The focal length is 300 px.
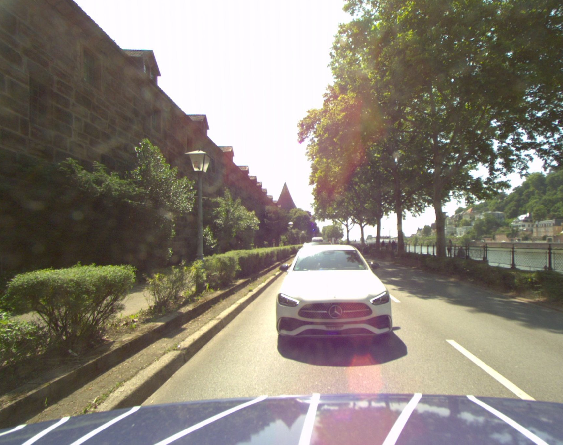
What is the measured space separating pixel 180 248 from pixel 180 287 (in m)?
13.0

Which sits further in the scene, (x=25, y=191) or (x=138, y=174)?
(x=138, y=174)

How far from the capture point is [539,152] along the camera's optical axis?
56.2 feet

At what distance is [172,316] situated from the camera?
5483mm

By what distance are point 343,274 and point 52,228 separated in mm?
7873

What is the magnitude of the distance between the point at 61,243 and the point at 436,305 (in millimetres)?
10021

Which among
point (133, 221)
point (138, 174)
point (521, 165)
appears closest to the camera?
point (133, 221)

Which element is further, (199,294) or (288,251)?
(288,251)

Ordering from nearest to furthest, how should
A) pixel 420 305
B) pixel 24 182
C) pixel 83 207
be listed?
pixel 420 305 < pixel 24 182 < pixel 83 207

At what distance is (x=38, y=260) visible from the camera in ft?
30.4

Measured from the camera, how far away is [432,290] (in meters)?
9.57

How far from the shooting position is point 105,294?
143 inches

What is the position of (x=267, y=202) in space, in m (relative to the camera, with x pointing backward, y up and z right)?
(-50.94, 3.15, -1.96)

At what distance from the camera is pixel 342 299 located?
168 inches

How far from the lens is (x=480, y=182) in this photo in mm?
25399

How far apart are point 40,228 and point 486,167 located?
26896mm

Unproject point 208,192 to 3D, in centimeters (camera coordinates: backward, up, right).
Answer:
(-2291, 208, -514)

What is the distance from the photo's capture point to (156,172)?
12.3 meters

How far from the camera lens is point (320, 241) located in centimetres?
5229

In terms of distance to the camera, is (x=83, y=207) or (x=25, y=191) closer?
(x=25, y=191)

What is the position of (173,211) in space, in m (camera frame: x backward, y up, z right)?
(-12.74, 0.38, -4.21)

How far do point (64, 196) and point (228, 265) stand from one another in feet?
14.7

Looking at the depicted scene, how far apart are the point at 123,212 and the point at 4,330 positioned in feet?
24.5
